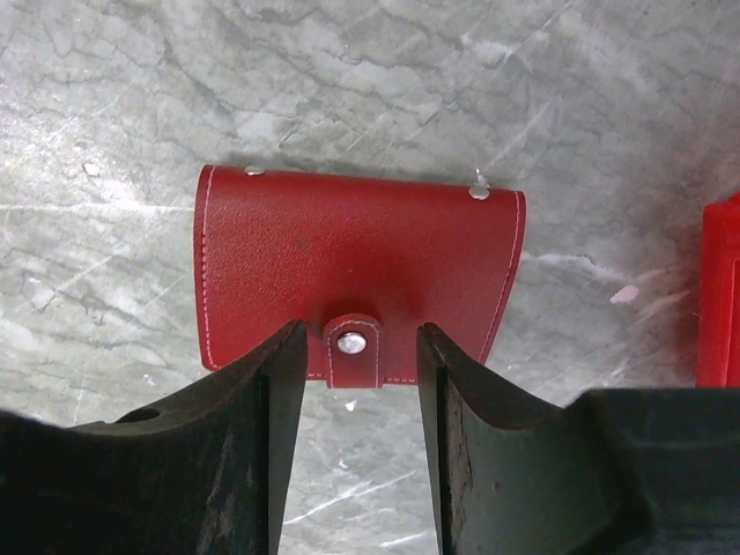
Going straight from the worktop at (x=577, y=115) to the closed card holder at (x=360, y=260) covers three inches.
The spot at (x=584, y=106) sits six inches from the camera.
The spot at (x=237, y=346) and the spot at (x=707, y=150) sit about seven inches from each other.
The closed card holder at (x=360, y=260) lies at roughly six inches from the camera.
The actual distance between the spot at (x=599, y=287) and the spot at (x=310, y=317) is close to four inches.
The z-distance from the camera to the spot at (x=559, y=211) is six inches.
